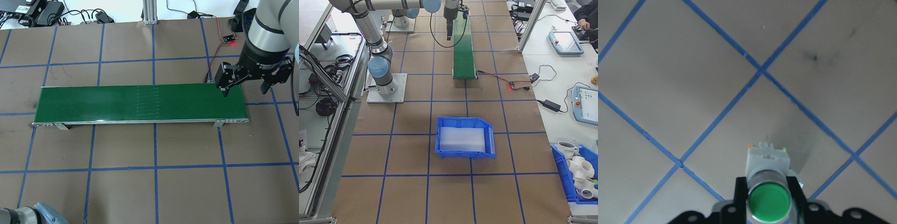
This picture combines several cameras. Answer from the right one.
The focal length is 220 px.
Prompt: From the camera's point of view, is the brown table at (691, 84) more than 77 cm away? Answer yes or no.
Response: no

Prompt: how far away is the button at (768, 184) from the camera in this shot
A rough figure will do.
Response: In camera coordinates, the button at (768, 184) has a depth of 12 cm.

Prompt: Is pixel (814, 178) more distant from the camera than 90 cm? Answer yes or no.
Response: no

